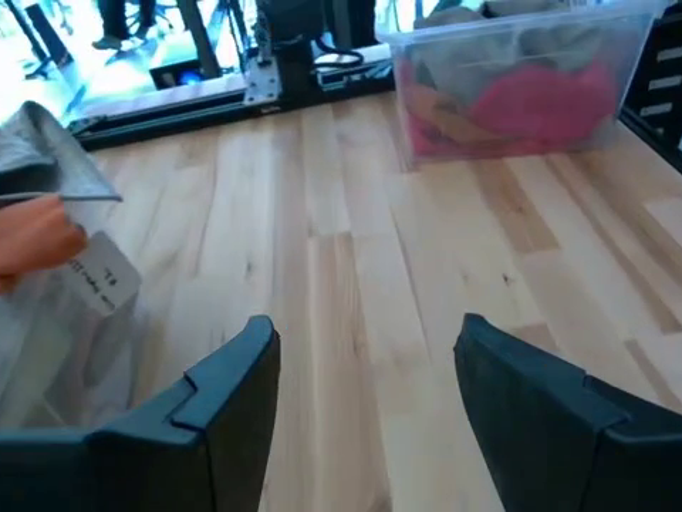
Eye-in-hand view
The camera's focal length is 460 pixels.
<question>Please report the distance between the lens and the surface at (479, 151). Tell me briefly.</question>
<answer>I'd estimate 51.3 cm.</answer>
<question>Identify the one closer to the camera: the surface at (164, 221) or the surface at (566, 23). Tell me briefly.</question>
<answer>The surface at (566, 23) is in front.</answer>
<question>Would the surface at (276, 454) be farther from the viewpoint than the surface at (581, 56)?</question>
<answer>No</answer>
<question>Checking: how far is the surface at (588, 138) from my camera right now? Tell me briefly.</question>
<answer>It's about 49.1 cm away.</answer>
<question>How far back from the lens is the surface at (489, 283)? Tell me briefly.</question>
<answer>Roughly 38.7 cm.</answer>
<question>need distance the surface at (588, 138) to the surface at (276, 454)
Tell me briefly.</question>
<answer>My estimate is 43.8 cm.</answer>
